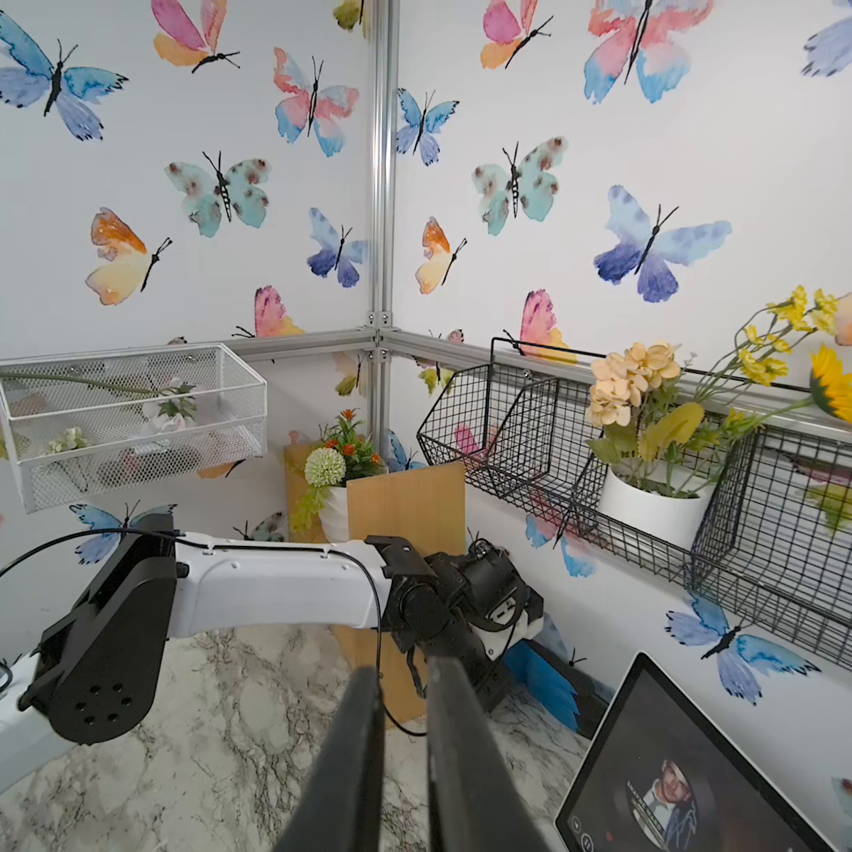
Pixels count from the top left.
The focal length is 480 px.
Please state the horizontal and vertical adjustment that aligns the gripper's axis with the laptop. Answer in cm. 22.3 centimeters right; 34.0 centimeters down.
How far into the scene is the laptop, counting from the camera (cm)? Approximately 39.2 centimeters.
